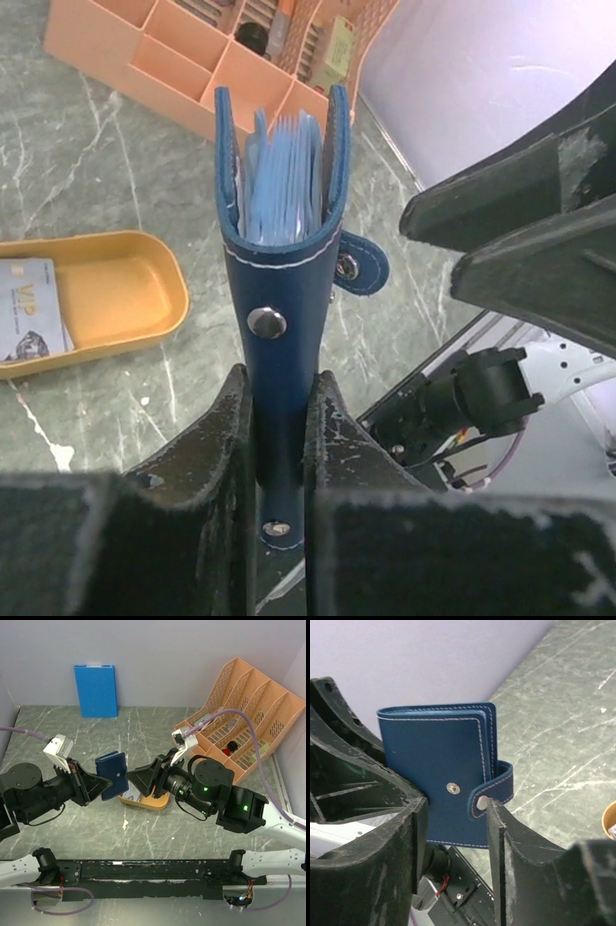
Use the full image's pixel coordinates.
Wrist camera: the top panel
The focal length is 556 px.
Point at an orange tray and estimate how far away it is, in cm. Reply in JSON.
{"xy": [147, 289], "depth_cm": 52.7}
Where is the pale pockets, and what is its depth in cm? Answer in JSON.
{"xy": [281, 180], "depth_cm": 10.2}
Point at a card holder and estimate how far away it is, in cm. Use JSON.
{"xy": [281, 276], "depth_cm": 9.2}
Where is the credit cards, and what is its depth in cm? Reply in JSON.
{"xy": [16, 311], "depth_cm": 43.6}
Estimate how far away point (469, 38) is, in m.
0.739
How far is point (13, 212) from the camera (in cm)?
49.1
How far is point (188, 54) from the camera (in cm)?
60.3
